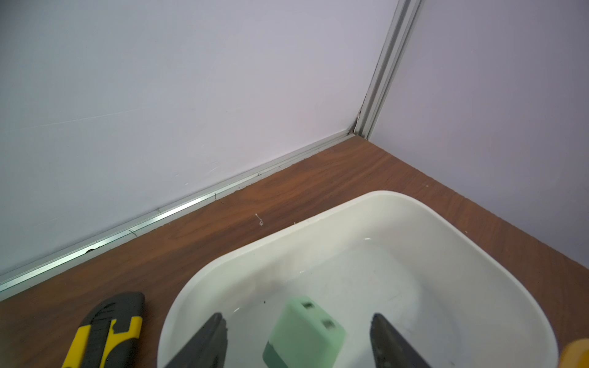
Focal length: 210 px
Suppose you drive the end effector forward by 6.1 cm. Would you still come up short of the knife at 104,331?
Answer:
No.
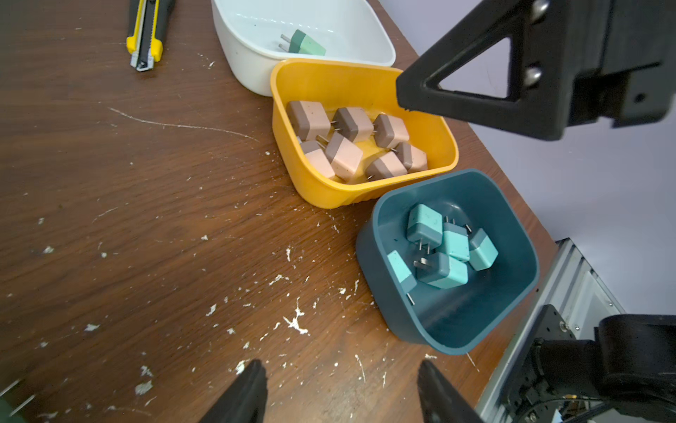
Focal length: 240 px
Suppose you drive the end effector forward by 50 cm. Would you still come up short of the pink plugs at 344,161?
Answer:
No.
